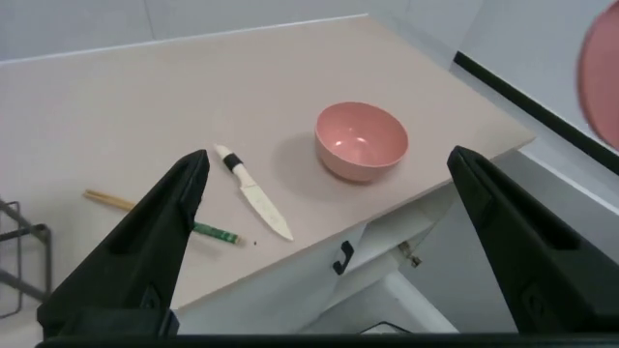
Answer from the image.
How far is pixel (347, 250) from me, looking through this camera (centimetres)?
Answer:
56.4 centimetres
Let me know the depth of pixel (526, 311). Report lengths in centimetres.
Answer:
8.6 centimetres
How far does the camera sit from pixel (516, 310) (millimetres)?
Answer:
91 millimetres
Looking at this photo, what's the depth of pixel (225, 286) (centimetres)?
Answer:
39.0 centimetres
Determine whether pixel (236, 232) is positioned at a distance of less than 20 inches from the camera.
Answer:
yes
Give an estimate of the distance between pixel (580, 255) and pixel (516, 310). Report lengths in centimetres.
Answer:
2.4 centimetres
